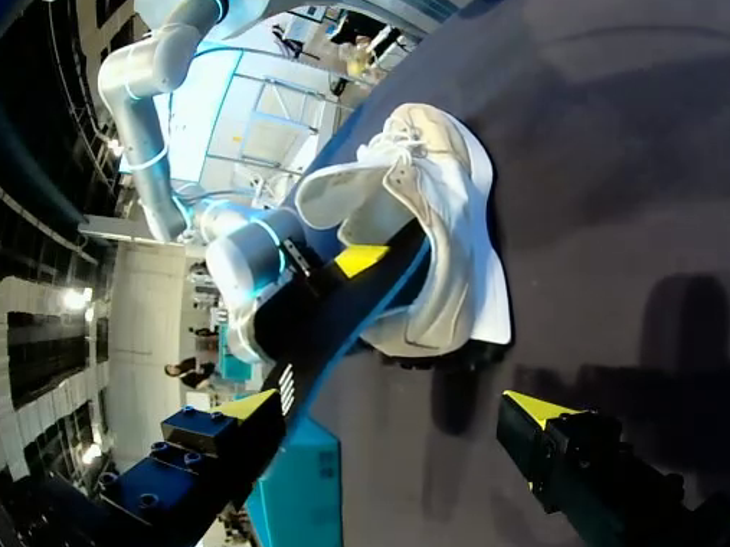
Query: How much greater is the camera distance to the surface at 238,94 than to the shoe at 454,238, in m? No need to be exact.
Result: 2.74 m
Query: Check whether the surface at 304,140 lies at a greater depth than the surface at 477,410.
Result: Yep
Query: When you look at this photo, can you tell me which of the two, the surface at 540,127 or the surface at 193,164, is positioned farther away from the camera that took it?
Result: The surface at 193,164
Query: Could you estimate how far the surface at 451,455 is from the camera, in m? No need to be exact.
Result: 0.25 m
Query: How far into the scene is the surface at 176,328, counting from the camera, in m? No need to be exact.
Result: 5.83 m
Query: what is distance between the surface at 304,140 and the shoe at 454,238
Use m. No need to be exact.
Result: 3.80 m
